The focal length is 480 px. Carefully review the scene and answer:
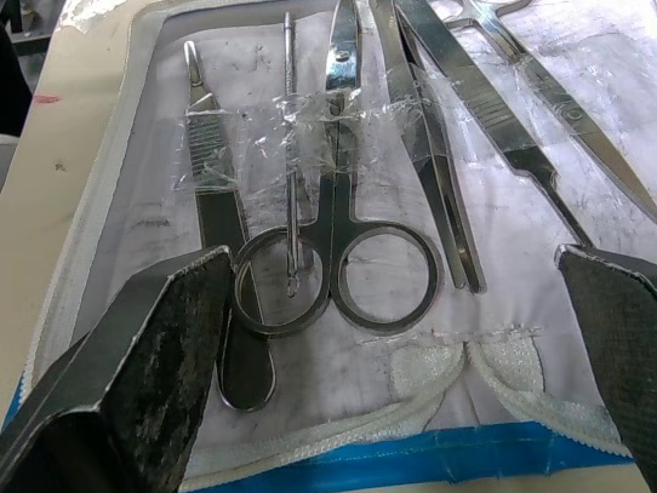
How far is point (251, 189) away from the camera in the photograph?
119 millimetres

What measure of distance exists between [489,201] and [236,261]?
5.9 cm

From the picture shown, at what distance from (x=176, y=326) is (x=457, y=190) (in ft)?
0.230

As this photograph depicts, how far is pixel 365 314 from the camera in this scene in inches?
3.91

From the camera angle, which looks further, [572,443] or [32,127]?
[32,127]

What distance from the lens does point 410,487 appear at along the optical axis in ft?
0.271

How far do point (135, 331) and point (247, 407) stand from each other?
37 mm

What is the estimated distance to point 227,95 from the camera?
0.463 feet

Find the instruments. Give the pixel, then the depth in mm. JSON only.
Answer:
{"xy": [343, 187], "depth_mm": 115}

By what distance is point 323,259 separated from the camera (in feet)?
0.349

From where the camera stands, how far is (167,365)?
0.070 m

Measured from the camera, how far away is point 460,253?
0.104 meters

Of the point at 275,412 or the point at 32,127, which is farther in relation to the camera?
the point at 32,127

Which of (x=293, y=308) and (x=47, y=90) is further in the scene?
(x=47, y=90)

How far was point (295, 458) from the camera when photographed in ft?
0.278

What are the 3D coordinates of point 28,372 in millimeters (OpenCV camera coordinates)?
(-56, 23, 90)

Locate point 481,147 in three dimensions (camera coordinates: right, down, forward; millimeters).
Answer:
(38, -25, 117)

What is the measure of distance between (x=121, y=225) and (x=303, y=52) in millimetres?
76
